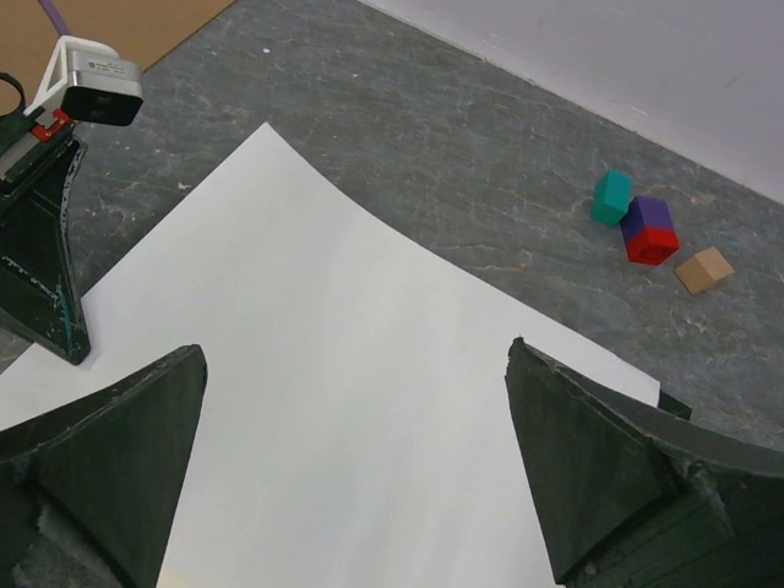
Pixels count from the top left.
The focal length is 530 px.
**Question:** What about the white sheet at x=357, y=486, within 200 millimetres of the jaw tips? (yes/no)
**Answer:** no

